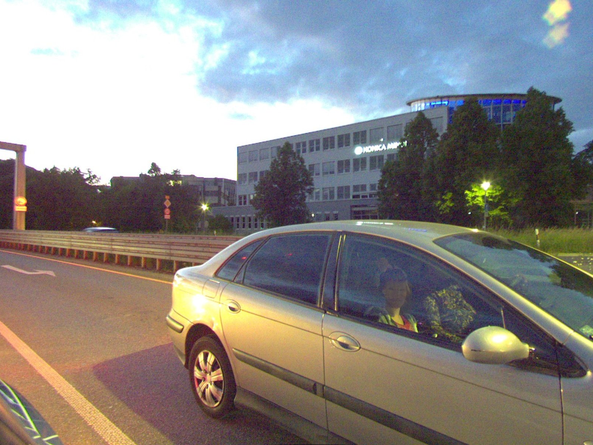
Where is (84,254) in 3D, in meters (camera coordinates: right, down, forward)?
(-8.92, 1.29, 16.05)

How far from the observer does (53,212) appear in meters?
53.4

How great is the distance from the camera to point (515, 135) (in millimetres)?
29014

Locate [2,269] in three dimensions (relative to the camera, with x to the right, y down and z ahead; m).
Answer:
(-10.12, 1.57, 13.29)

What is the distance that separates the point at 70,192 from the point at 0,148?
30029 mm

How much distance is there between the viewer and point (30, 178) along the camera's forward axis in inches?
2159

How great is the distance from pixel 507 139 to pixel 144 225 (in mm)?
54862

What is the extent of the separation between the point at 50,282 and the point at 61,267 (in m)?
3.93

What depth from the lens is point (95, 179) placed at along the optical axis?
71.4 metres

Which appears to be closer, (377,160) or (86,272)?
(86,272)

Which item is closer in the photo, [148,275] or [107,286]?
[107,286]

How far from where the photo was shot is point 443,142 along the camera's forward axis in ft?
94.0

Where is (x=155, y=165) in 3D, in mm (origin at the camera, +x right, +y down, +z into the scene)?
(-24762, -9744, 66545)

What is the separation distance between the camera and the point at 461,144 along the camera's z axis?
1099 inches

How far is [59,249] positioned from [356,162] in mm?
39174

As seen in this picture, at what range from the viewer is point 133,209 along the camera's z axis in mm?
63590

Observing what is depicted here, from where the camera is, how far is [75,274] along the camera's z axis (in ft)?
37.9

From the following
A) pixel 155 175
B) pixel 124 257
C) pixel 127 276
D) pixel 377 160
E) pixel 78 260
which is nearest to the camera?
pixel 127 276

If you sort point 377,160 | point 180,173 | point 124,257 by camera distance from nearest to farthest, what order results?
point 124,257 → point 377,160 → point 180,173

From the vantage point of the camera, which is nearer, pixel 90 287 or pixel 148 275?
pixel 90 287

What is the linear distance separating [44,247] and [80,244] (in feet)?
22.6

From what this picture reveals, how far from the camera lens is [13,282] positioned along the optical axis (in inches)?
406

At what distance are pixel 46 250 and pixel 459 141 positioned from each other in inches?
1109
